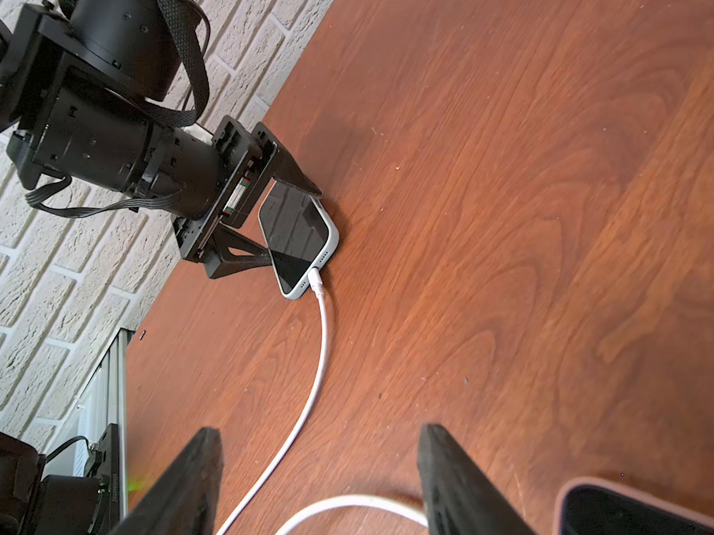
distance camera the phone at 300,237
Roughly is fine.
324 millimeters
Lateral shift needed to align the end effector with the phone at 300,237? Roughly is fine.
25 millimeters to the left
